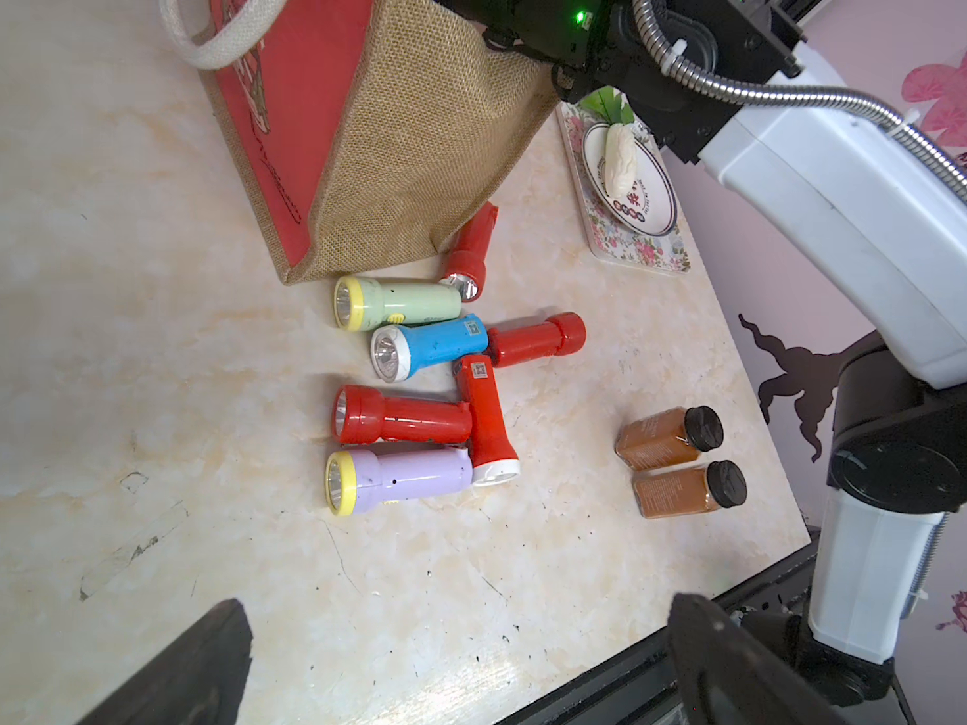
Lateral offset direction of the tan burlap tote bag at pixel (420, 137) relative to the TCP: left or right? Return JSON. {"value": "left"}
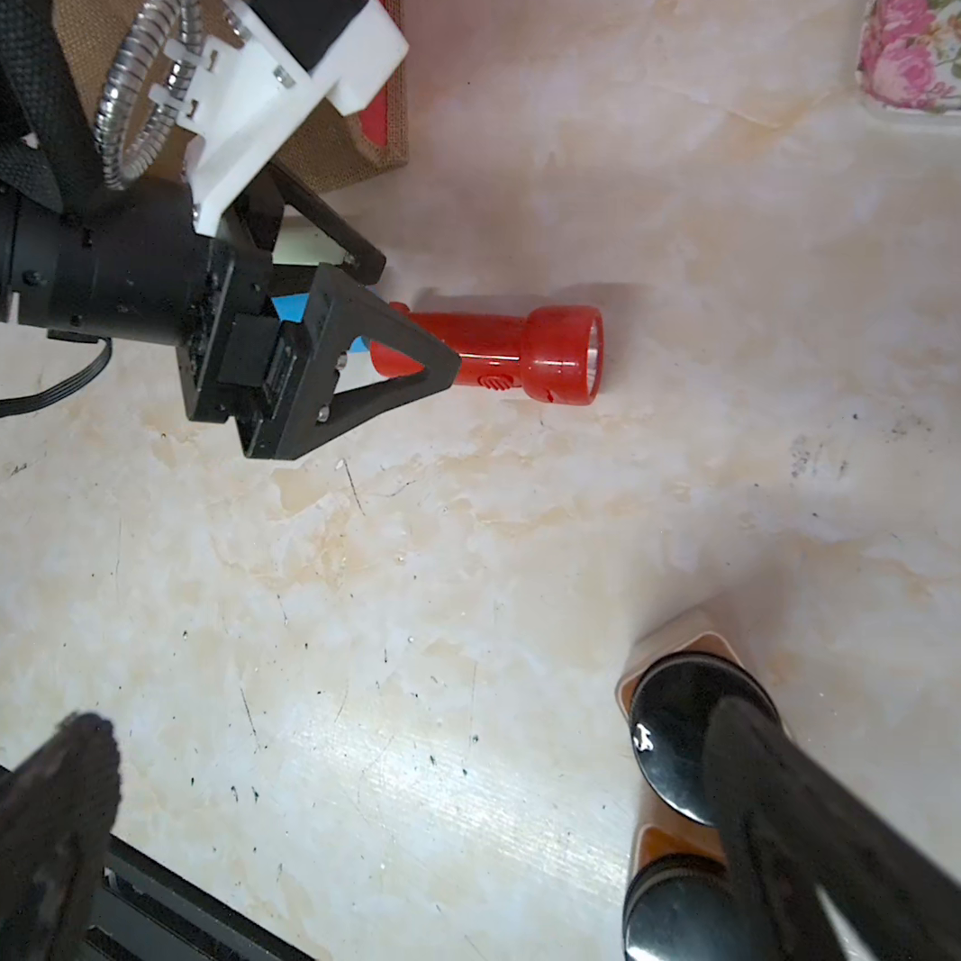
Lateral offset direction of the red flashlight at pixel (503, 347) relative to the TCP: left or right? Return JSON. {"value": "right"}
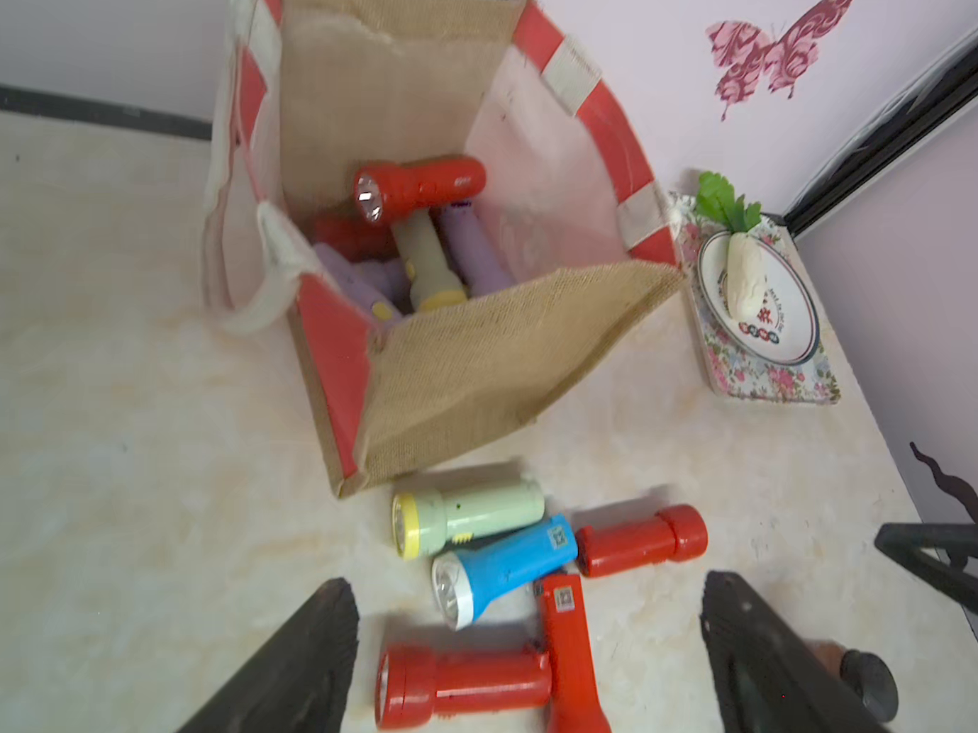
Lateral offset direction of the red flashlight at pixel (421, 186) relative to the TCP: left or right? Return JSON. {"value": "left"}
